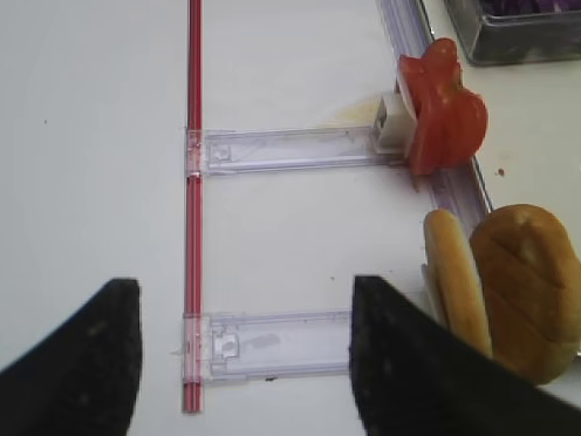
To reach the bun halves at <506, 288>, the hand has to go right.
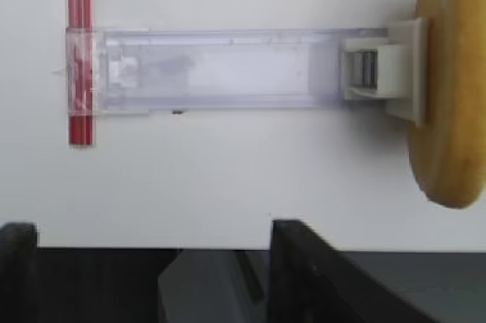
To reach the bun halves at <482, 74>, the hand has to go right.
